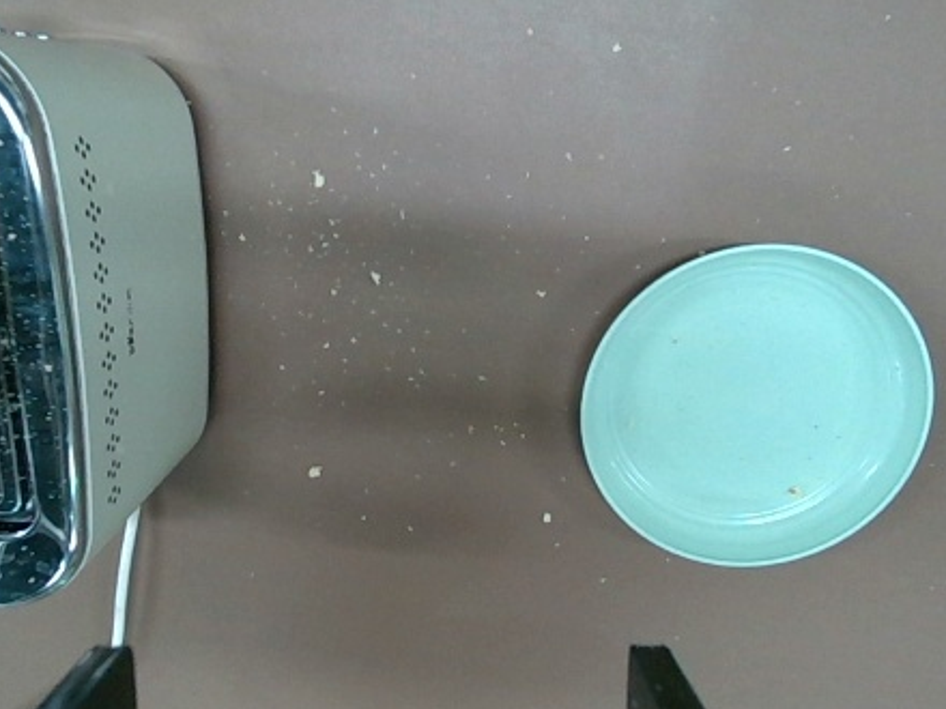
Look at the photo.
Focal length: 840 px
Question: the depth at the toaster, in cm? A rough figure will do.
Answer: The distance from the camera to the toaster is 31 cm.

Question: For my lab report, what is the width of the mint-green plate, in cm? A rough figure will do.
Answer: The physical width of the mint-green plate comes out to 20 cm.

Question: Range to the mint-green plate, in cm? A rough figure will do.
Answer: The range from the camera to the mint-green plate is 49 cm.

